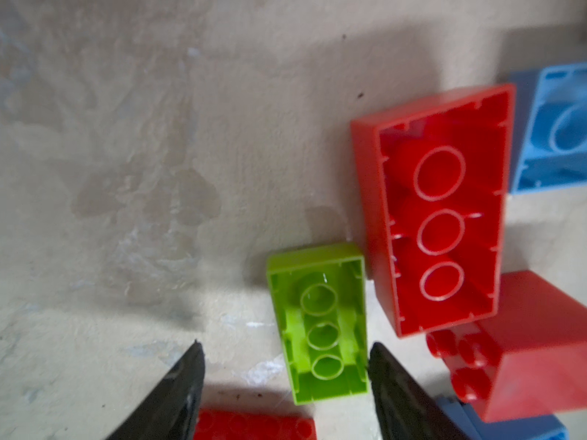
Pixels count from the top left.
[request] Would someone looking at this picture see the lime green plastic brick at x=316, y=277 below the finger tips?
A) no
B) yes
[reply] A)
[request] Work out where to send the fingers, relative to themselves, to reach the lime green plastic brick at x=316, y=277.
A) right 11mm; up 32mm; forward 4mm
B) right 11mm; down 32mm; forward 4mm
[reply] A)
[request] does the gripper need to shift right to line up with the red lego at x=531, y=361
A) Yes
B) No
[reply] A)
